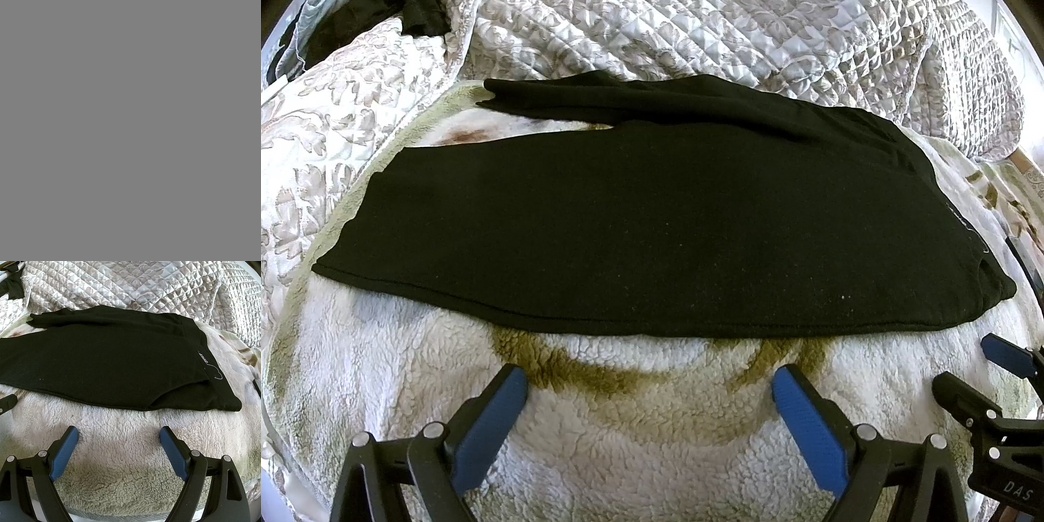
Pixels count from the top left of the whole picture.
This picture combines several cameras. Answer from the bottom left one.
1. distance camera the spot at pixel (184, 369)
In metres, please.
0.161 m.
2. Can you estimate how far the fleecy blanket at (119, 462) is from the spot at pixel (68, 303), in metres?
0.525 m.
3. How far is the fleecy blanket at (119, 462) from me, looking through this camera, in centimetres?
9.3 cm.
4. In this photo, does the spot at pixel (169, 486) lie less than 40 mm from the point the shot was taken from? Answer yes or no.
No.
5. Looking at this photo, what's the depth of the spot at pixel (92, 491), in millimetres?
73 mm.
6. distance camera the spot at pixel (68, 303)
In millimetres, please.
344 mm.
